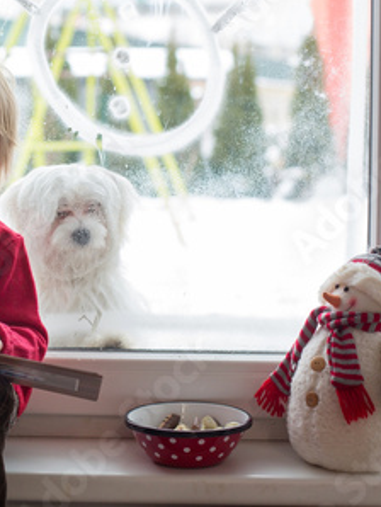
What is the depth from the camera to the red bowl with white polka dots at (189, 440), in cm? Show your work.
Edge pixels: (124, 423), (252, 423)
Physical span parallel to the image plane ≈ 16.1 cm
Apparent span = 252 − 124 = 128 px
Focal length ≈ 860 px
Distance from the camera = focal length × physical span ÷ apparent span = 860 × 16.1 ÷ 128 = 108.2 cm
